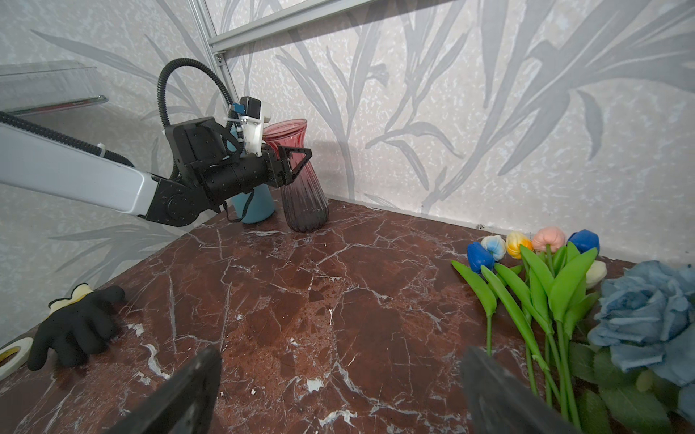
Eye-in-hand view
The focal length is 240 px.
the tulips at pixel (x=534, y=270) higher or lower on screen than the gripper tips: higher
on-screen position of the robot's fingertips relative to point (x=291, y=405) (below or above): above
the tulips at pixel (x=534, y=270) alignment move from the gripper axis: right: 0.261m, down: 0.118m
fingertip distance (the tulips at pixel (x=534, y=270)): 0.352m
